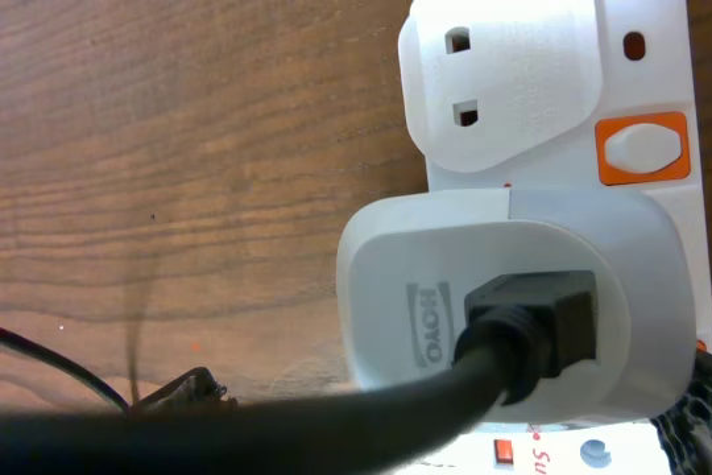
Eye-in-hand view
am I lined up on the white adapter at 431,243 to within 2cm
No.
